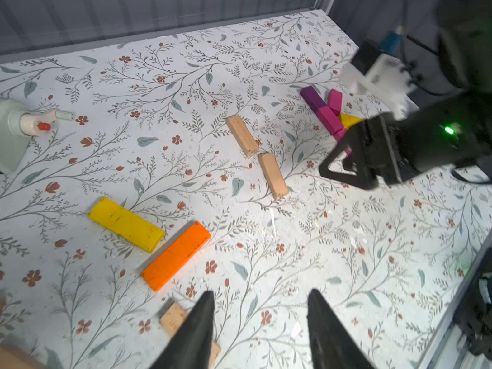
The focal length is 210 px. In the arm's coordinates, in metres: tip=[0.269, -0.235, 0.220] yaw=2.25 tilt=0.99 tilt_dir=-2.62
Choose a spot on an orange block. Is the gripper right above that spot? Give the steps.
Orange block: pixel (176, 256)
Spot straight below the gripper: (221, 302)
Error right in the image ~ -0.062 m
Error up in the image ~ 0.047 m
Image right, in the arm's axes = (cos(yaw), sin(yaw)) = (cos(2.25), sin(2.25)) = (-0.628, 0.778)
Image up, in the arm's axes = (-sin(yaw), cos(yaw)) = (-0.778, -0.628)
Move = error right * image right + error up * image up = -0.062 * (-0.628, 0.778) + 0.047 * (-0.778, -0.628) = (0.002, -0.078) m
New position = tip + move = (0.269, -0.235) + (0.002, -0.078) = (0.271, -0.313) m
Distance to move = sqrt(0.002**2 + (-0.078)**2) = 0.078 m
Lined up (within 0.02 m)? 0.078 >= 0.02, so no
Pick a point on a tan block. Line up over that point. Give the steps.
Tan block: pixel (173, 315)
Spot straight below the gripper: (221, 302)
Error right in the image ~ -0.054 m
Error up in the image ~ -0.013 m
Image right, in the arm's axes = (cos(yaw), sin(yaw)) = (cos(2.25), sin(2.25)) = (-0.628, 0.778)
Image up, in the arm's axes = (-sin(yaw), cos(yaw)) = (-0.778, -0.628)
Move = error right * image right + error up * image up = -0.054 * (-0.628, 0.778) + (-0.013) * (-0.778, -0.628) = (0.044, -0.034) m
New position = tip + move = (0.269, -0.235) + (0.044, -0.034) = (0.313, -0.269) m
Distance to move = sqrt(0.044**2 + (-0.034)**2) = 0.056 m
Lined up before moving (within 0.02 m)? 0.056 >= 0.02, so no
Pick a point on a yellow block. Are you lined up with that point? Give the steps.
Yellow block: pixel (125, 223)
Spot straight below the gripper: (221, 302)
Error right in the image ~ -0.128 m
Error up in the image ~ 0.082 m
Image right, in the arm's axes = (cos(yaw), sin(yaw)) = (cos(2.25), sin(2.25)) = (-0.628, 0.778)
Image up, in the arm's axes = (-sin(yaw), cos(yaw)) = (-0.778, -0.628)
Move = error right * image right + error up * image up = -0.128 * (-0.628, 0.778) + 0.082 * (-0.778, -0.628) = (0.017, -0.151) m
New position = tip + move = (0.269, -0.235) + (0.017, -0.151) = (0.286, -0.386) m
Distance to move = sqrt(0.017**2 + (-0.151)**2) = 0.152 m
Lined up (within 0.02 m)? 0.152 >= 0.02, so no
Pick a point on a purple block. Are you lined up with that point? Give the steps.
Purple block: pixel (311, 95)
Spot straight below the gripper: (221, 302)
Error right in the image ~ 0.162 m
Error up in the image ~ 0.369 m
Image right, in the arm's axes = (cos(yaw), sin(yaw)) = (cos(2.25), sin(2.25)) = (-0.628, 0.778)
Image up, in the arm's axes = (-sin(yaw), cos(yaw)) = (-0.778, -0.628)
Move = error right * image right + error up * image up = 0.162 * (-0.628, 0.778) + 0.369 * (-0.778, -0.628) = (-0.389, -0.106) m
New position = tip + move = (0.269, -0.235) + (-0.389, -0.106) = (-0.120, -0.341) m
Distance to move = sqrt((-0.389)**2 + (-0.106)**2) = 0.403 m
Lined up (within 0.02 m)? 0.403 >= 0.02, so no
